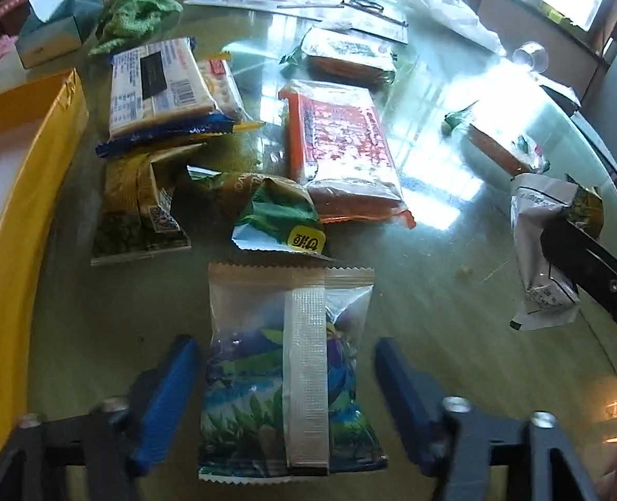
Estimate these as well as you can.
1. Of the yellow cardboard box at pixel (24, 196) and the tabletop at pixel (446, 300), which is a longer way from the camera?
the tabletop
2. Is the long orange cracker pack at pixel (343, 144) at a shallower depth than the crumpled green wrapper at pixel (280, 216)? Yes or no?
no
3. For pixel (497, 246) and the blue-and-white cracker pack at pixel (165, 86), whose distance to the camera is larger?
pixel (497, 246)
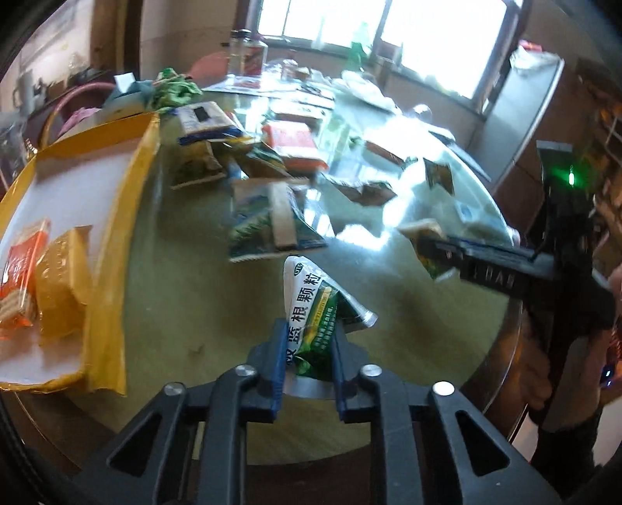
4. Of pixel (256, 300) and pixel (279, 91), which is a longer way from the camera?
pixel (279, 91)
5. Is pixel (268, 427) at a shallower depth than pixel (346, 80)? Yes or no?
yes
6. For pixel (207, 185) and pixel (240, 223), whose distance to the camera is larger?
pixel (207, 185)
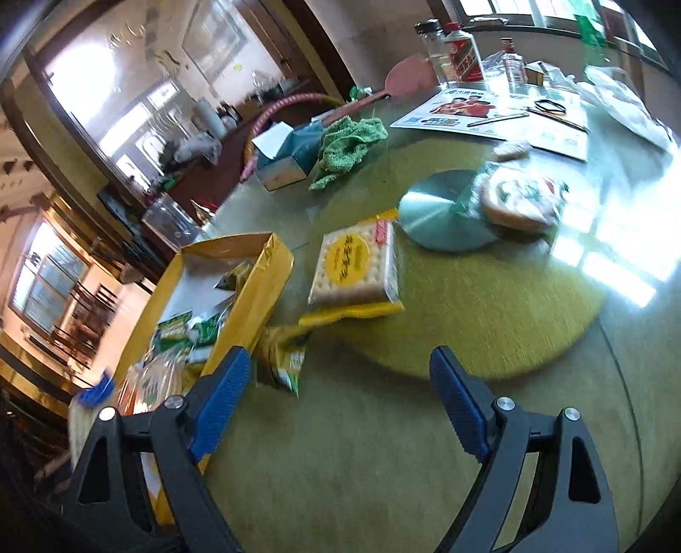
7. Of pixel (283, 441) and the green turntable at pixel (510, 306), which is a longer way from the camera?
pixel (283, 441)
8. Is pixel (132, 322) at a shallower depth than the yellow cracker pack at pixel (355, 263)? Yes or no?
no
9. For pixel (402, 141) and pixel (219, 171), whose distance to the camera is larger?
pixel (219, 171)
